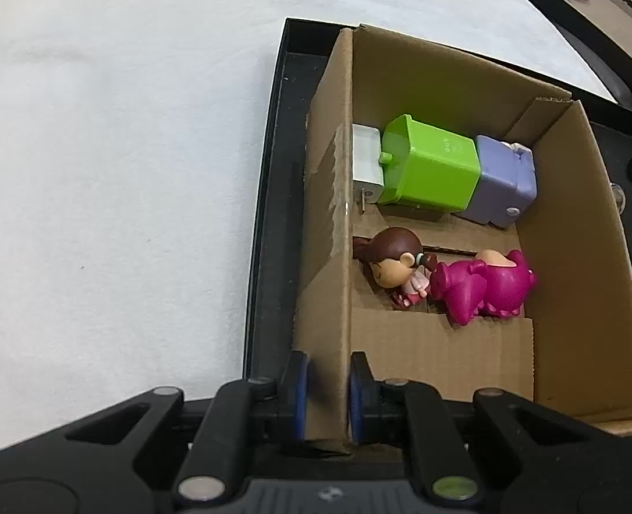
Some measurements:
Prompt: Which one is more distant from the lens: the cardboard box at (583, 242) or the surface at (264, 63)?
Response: surface at (264, 63)

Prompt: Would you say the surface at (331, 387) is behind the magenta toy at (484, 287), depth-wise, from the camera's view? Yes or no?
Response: No

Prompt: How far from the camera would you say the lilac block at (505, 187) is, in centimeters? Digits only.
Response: 24.6

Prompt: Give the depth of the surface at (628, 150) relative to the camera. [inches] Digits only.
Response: 14.4

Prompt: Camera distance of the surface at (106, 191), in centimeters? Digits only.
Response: 25.4

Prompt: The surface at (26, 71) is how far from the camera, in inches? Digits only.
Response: 11.2

